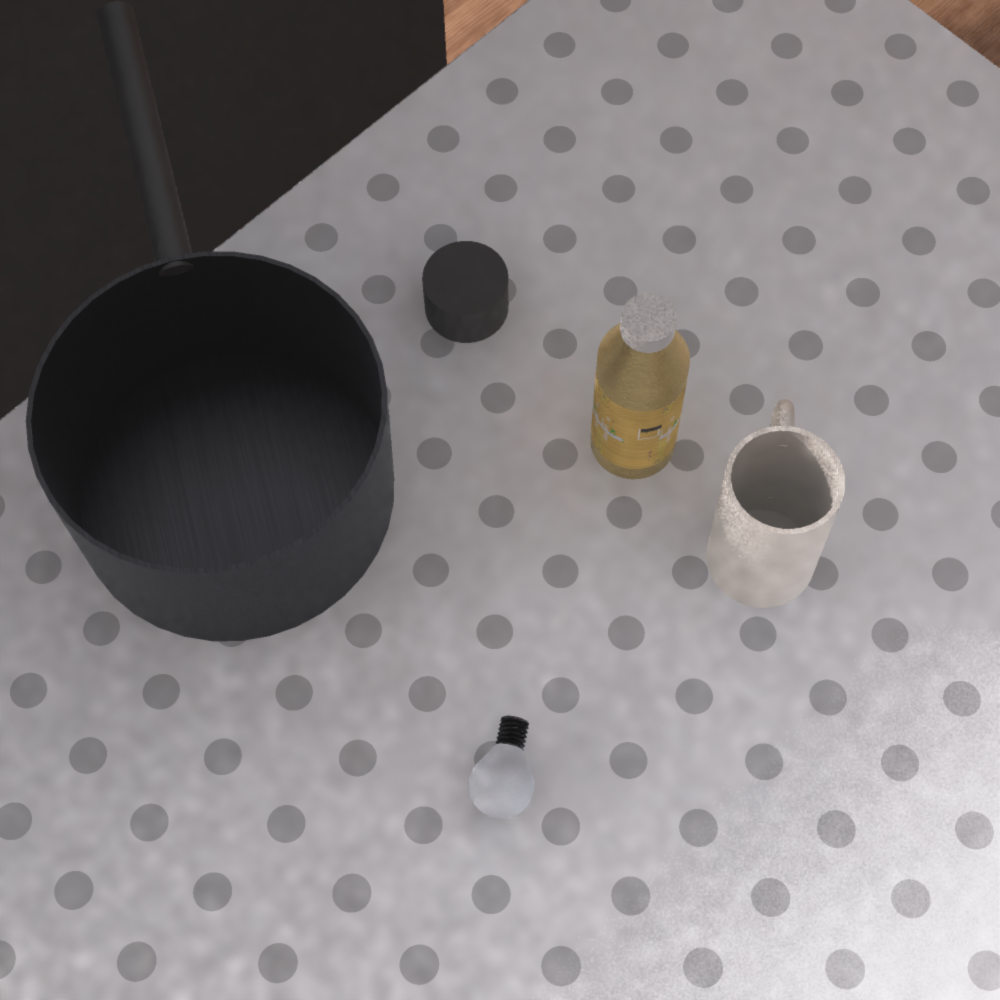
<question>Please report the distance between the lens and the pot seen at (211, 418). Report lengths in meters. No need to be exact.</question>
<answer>1.15</answer>
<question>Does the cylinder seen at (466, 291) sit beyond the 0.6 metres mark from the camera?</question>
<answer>Yes</answer>
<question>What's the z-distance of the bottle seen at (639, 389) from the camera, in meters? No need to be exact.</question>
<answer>1.03</answer>
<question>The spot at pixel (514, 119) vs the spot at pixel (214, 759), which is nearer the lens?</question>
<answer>spot at pixel (214, 759)</answer>
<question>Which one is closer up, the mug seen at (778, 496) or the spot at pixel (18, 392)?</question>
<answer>mug seen at (778, 496)</answer>
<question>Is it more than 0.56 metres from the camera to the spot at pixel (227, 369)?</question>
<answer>Yes</answer>
